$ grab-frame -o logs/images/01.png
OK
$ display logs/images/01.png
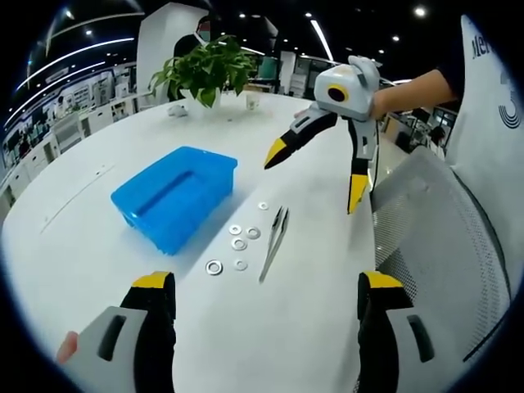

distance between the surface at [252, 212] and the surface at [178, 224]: 11.3 centimetres
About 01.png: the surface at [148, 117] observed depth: 65.4 centimetres
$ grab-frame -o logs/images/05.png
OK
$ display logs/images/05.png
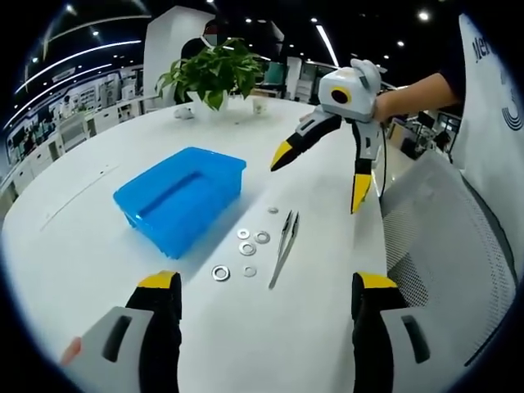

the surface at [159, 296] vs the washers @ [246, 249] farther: the washers @ [246, 249]
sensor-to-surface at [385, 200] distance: 30.4 centimetres
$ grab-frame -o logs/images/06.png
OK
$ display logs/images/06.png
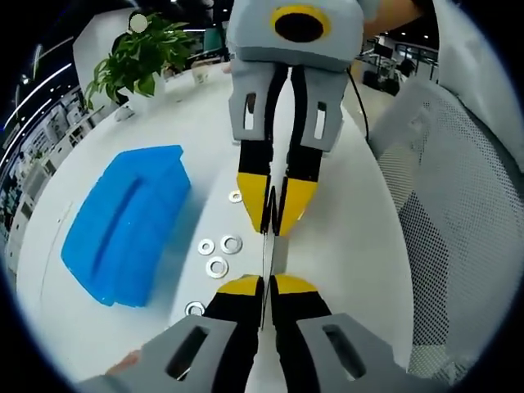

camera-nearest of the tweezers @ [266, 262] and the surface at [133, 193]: the tweezers @ [266, 262]
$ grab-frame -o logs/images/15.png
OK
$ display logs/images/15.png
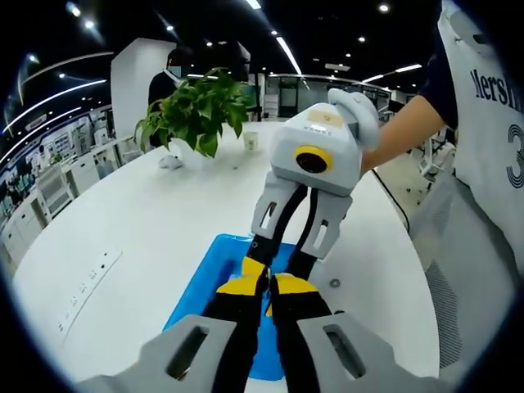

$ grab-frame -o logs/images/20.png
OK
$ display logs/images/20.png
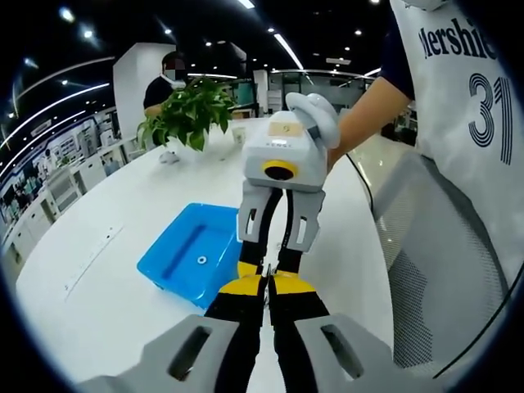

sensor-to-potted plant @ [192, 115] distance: 45.4 centimetres
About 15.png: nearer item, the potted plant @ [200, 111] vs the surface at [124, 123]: the potted plant @ [200, 111]
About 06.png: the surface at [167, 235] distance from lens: 15.1 centimetres
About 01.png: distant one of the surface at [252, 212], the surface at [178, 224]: the surface at [252, 212]
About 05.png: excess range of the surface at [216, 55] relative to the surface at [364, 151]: 25.6 centimetres
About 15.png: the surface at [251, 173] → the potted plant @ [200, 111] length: 24.5 centimetres
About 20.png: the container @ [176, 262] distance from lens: 25.1 centimetres
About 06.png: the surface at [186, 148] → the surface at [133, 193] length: 11.2 centimetres
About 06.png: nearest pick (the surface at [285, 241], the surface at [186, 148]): the surface at [285, 241]
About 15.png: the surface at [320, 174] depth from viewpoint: 12.8 centimetres
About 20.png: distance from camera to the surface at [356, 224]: 30.8 centimetres
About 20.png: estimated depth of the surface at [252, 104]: 166.0 centimetres
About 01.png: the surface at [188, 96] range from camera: 55.2 centimetres
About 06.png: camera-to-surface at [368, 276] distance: 12.0 centimetres
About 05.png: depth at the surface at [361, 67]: 14.5 centimetres
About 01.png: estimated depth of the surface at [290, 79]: 505.1 centimetres
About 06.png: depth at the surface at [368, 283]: 11.6 centimetres
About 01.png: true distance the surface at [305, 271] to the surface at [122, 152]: 54.1 centimetres
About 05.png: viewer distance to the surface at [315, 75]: 475.5 centimetres
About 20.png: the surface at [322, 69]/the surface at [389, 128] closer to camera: the surface at [389, 128]
